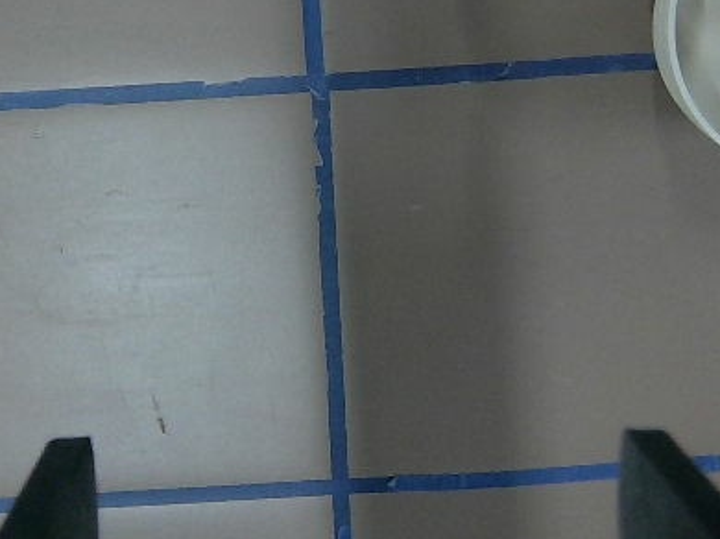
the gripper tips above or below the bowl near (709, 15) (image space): Below.
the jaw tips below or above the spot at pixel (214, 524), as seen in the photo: Above.
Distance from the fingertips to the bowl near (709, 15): 40.0 cm.
